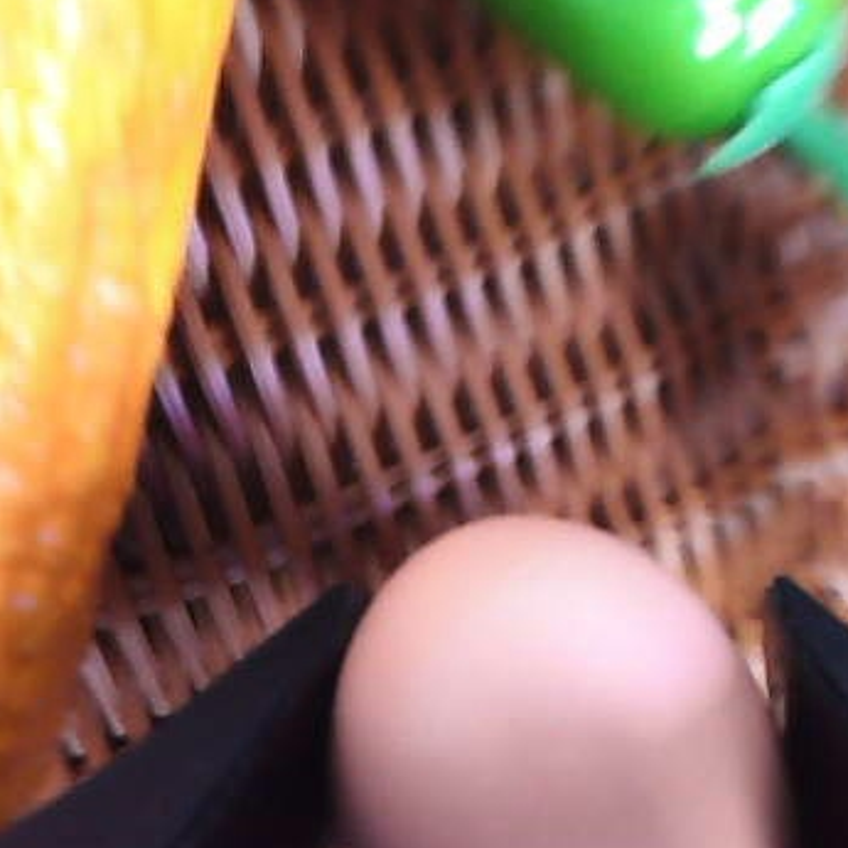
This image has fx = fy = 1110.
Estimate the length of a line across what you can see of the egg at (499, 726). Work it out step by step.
Real size ≈ 3.7 cm
Opposite edges: (335, 726), (773, 726)
Size in the image = 773 − 335 = 438 px
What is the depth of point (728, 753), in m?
0.089
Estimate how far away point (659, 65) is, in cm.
11.4
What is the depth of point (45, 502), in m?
0.096
